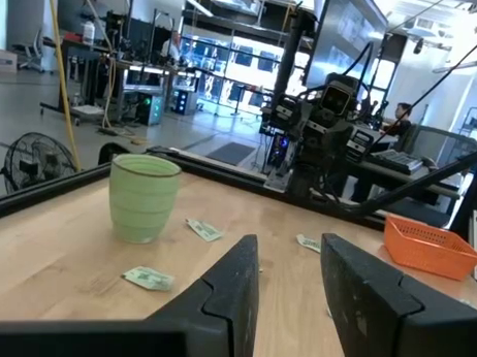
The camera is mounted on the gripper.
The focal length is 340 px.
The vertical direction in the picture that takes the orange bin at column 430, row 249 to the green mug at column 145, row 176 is up.
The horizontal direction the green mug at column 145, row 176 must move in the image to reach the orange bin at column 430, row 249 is right.
